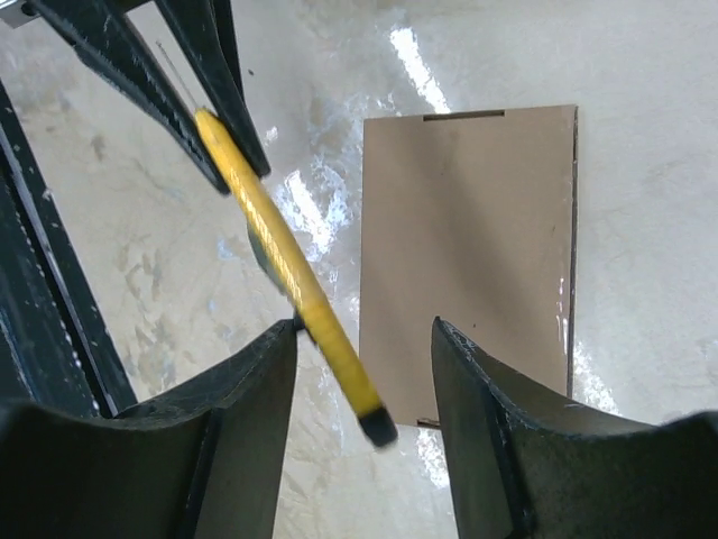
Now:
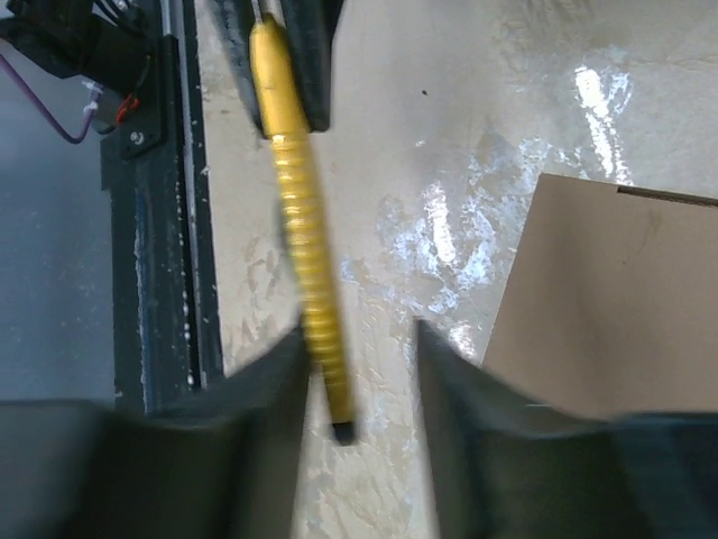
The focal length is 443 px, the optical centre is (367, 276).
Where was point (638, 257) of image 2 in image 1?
[451, 167]
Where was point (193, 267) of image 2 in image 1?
[64, 295]
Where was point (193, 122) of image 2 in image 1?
[15, 148]
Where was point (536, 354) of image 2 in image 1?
[399, 264]
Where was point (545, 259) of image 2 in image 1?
[386, 188]
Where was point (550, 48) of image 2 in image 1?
[346, 16]
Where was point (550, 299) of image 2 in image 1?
[397, 218]
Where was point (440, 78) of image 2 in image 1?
[261, 56]
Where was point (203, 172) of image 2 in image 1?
[45, 196]
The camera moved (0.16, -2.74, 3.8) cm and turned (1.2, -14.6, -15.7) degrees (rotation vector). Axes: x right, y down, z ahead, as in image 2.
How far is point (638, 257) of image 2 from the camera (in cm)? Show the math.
Same point in image 1: (451, 167)
Lens distortion: small
Without the rotation = (451, 167) rotated by (-1.2, 14.6, 15.7) degrees = (603, 212)
Disparity in y = 212 - 257 = -45 px
Pixels from centre = 212 - 276 = -64 px
Depth = (focal length × move down - pixels from centre × move ahead) / disparity = (443 × (-2.74) - (-64) × 3.8) / (-45) = (-1213.82 - (-243.2)) / (-45) = -970.62 / (-45) = 21.6 cm
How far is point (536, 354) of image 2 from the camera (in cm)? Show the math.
Same point in image 1: (399, 264)
Lens distortion: small
Without the rotation = (399, 264) rotated by (-1.2, 14.6, 15.7) degrees = (517, 298)
Disparity in y = 298 - 354 = -56 px
Pixels from centre = 298 - 276 = 22 px
Depth = (focal length × move down - pixels from centre × move ahead) / disparity = (443 × (-2.74) - 22 × 3.8) / (-56) = (-1213.82 - 83.6) / (-56) = -1297.42 / (-56) = 23.2 cm
